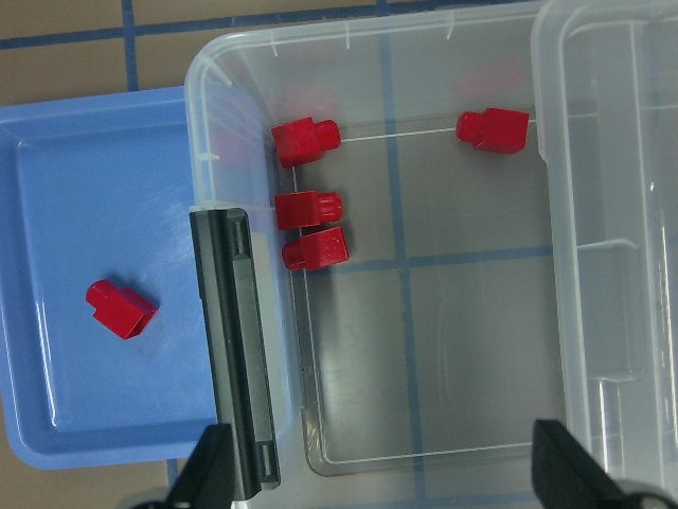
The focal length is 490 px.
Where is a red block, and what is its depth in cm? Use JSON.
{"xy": [123, 310], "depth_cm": 44.2}
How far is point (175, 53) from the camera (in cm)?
46.0
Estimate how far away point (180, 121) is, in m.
0.456
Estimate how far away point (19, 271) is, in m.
0.462
